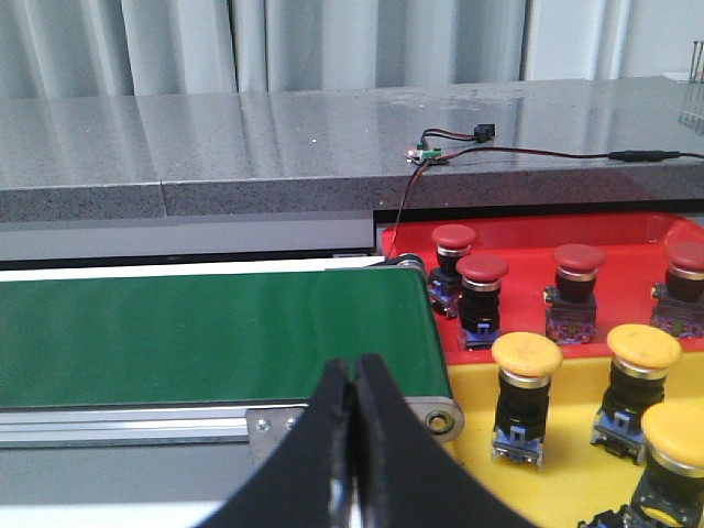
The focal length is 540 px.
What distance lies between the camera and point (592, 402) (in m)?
0.374

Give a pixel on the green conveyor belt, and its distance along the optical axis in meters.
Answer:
[208,336], 0.349 meters

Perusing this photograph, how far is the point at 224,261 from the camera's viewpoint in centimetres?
62.0

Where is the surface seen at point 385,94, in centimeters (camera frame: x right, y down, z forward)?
(7.1, -30.1, 103.8)

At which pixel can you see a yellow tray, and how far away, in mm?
(572,463), 329 mm

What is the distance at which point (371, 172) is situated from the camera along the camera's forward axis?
22.53 inches

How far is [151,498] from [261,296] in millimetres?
143

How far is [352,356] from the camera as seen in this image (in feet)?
1.059

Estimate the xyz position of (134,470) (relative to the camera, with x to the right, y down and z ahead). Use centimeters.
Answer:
(-12.2, 12.5, 31.1)

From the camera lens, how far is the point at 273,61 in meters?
1.110

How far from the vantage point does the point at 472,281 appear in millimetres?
400

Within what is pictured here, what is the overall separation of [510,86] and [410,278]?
31.34 inches

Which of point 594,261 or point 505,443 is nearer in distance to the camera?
point 505,443

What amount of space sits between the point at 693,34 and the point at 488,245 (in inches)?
34.04

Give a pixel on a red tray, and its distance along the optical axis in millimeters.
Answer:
(518, 238), 596 millimeters

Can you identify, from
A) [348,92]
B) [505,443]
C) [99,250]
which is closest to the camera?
[505,443]

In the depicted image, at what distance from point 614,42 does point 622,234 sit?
2.287ft

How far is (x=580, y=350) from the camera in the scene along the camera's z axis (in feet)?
1.248

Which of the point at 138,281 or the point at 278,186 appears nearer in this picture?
the point at 138,281

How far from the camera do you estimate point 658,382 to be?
12.04 inches
